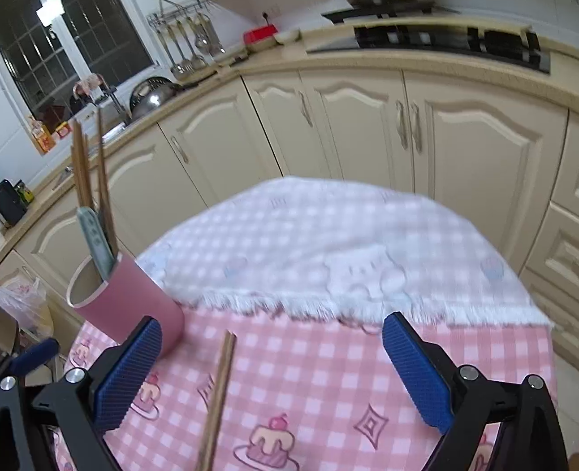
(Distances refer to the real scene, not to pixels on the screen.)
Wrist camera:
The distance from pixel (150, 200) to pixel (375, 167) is 91.9 centimetres.
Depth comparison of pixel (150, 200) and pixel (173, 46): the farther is pixel (173, 46).
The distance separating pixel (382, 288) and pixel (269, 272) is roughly 11.8 centimetres.
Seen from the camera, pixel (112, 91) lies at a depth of 109.2 centimetres.
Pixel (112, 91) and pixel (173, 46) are 48.8 centimetres apart.
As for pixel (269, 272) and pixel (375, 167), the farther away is pixel (375, 167).
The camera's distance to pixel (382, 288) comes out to 23.6 centimetres.
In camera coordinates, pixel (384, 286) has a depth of 23.6 centimetres.
